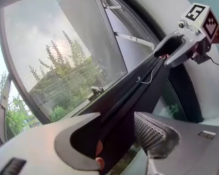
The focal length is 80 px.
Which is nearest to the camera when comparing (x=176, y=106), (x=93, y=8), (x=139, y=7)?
(x=139, y=7)

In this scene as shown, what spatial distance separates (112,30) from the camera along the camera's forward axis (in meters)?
0.495

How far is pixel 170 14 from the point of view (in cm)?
23.7

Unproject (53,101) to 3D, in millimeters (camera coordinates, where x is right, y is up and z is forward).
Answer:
(-314, -84, 411)

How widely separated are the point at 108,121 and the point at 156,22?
53.6cm

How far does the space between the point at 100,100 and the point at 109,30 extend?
0.583 metres

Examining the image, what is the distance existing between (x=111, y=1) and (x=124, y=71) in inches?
22.00

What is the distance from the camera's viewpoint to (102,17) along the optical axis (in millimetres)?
462

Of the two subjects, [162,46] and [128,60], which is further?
[128,60]

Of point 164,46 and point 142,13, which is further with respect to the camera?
point 142,13

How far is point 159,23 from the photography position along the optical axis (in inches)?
12.04

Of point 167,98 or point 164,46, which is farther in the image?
point 167,98

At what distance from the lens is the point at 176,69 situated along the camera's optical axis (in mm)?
388

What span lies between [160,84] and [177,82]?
0.339 meters

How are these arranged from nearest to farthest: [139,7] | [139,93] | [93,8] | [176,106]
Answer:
[139,93] → [139,7] → [93,8] → [176,106]

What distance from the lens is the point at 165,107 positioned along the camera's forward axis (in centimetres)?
62.9

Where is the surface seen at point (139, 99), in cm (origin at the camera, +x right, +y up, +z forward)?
(6.9, -2.9, 17.7)

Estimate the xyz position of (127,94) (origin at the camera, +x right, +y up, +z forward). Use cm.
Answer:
(3.9, -1.5, 16.8)

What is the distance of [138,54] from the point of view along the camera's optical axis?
542 millimetres

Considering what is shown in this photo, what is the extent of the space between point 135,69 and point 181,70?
0.422 meters

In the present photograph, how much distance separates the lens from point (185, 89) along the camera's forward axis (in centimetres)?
40.7

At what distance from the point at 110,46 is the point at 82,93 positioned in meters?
0.420

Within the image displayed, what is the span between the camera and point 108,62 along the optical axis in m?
0.647
